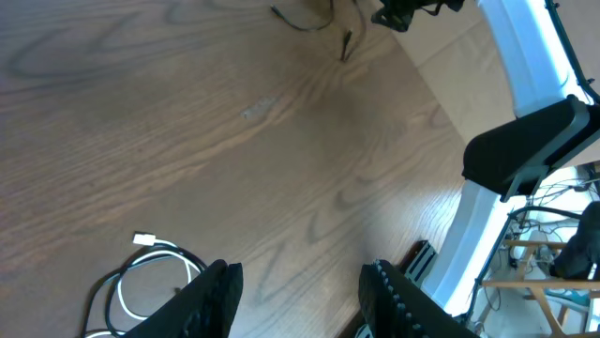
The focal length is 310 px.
- Relative to point (209, 303), how far back does point (513, 186) sit?
[A] 26.9 centimeters [B] 6.1 centimeters [C] 10.1 centimeters [D] 16.5 centimeters
- [A] 26.9 centimeters
- camera to point (491, 153) distance pls
[A] 7.5 centimeters [B] 12.6 centimeters [C] 21.2 centimeters [D] 35.8 centimeters
- [D] 35.8 centimeters
- How much farther than point (251, 167) is point (420, 169) from the camera?
[A] 20.4 centimeters [B] 9.3 centimeters
- [A] 20.4 centimeters
- Tell me how far into the scene point (459, 234) sits, measured from the camera.
[A] 74.4 centimeters [B] 41.3 centimeters
- [B] 41.3 centimeters
- Depth to point (97, 152), please.
[A] 82.0 centimeters [B] 43.3 centimeters
- [B] 43.3 centimeters
- Estimate how far point (459, 234) lies from point (251, 167) in the physical scene.
[A] 18.8 centimeters [B] 62.0 centimeters [C] 34.1 centimeters
- [C] 34.1 centimeters
- Let me check the distance from point (491, 153) to point (420, 169).
[A] 58.2 centimeters [B] 39.0 centimeters
- [B] 39.0 centimeters
